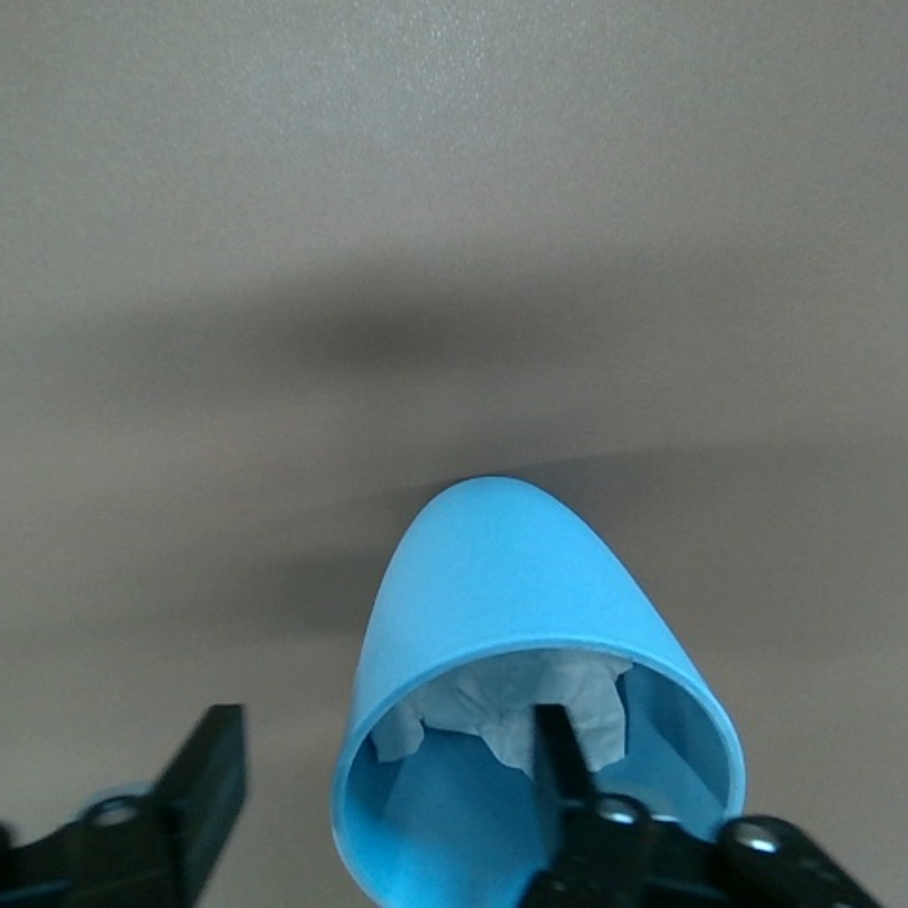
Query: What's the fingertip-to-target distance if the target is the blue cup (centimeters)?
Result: 4.7 centimeters
